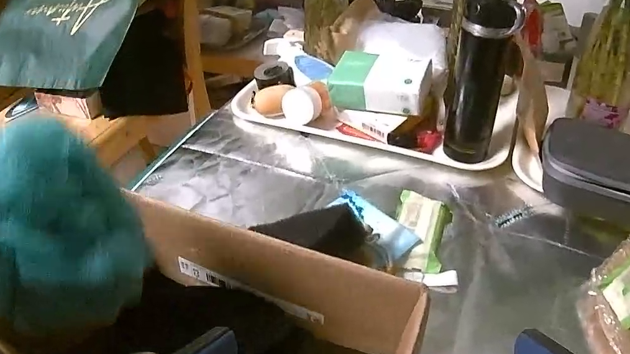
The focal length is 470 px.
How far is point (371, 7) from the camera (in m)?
0.771
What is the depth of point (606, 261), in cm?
48.7
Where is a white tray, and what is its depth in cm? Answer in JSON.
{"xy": [323, 127], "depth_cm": 66.8}
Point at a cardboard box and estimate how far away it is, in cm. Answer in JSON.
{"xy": [368, 315], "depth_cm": 30.7}
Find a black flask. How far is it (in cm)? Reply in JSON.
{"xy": [493, 12], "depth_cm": 47.6}
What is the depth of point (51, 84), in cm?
69.5
